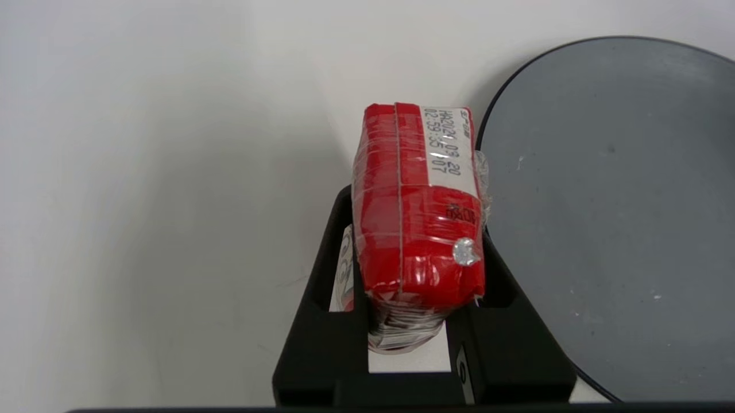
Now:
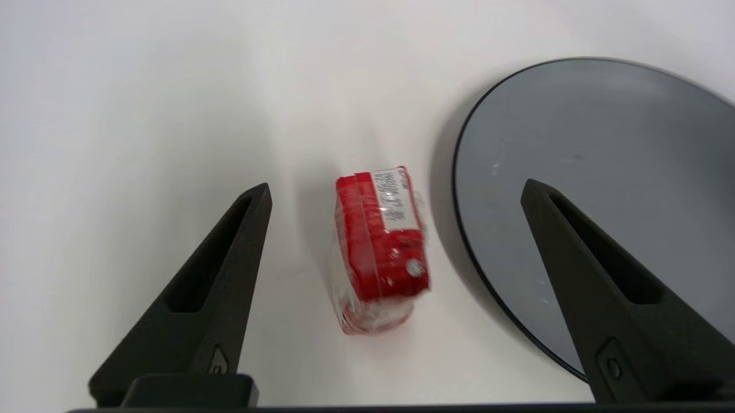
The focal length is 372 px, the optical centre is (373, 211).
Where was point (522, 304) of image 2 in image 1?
[554, 322]
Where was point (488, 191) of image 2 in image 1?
[513, 188]
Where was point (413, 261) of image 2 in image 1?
moved
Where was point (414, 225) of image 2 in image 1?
moved
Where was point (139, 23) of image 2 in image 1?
out of view
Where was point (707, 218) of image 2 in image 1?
out of view
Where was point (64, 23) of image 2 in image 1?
out of view
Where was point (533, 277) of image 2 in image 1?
[564, 289]
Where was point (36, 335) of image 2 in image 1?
out of view
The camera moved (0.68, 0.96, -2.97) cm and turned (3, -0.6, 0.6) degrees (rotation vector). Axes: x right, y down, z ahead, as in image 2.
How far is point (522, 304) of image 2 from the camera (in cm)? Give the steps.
In image 1: (554, 322)
Lens distortion: small
Corrected for the turn = (554, 322) rotated by (-3, 0.6, -0.6) degrees = (563, 342)
Shift in x = 563 - 522 = 41 px
Pixels from centre = 563 - 373 = 190 px
Depth = (focal length * move right - pixels from centre * move ahead) / shift = (372 * 0.68 - 190 * (-2.97)) / 41 = (252.96 - (-564.3)) / 41 = 817.26 / 41 = 19.9 cm
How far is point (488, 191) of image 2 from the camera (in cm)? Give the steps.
In image 1: (513, 188)
Lens distortion: small
Corrected for the turn = (513, 188) rotated by (-3, 0.6, -0.6) degrees = (517, 206)
Shift in x = 517 - 488 = 29 px
Pixels from centre = 517 - 373 = 144 px
Depth = (focal length * move right - pixels from centre * move ahead) / shift = (372 * 0.68 - 144 * (-2.97)) / 29 = (252.96 - (-427.68)) / 29 = 680.64 / 29 = 23.5 cm
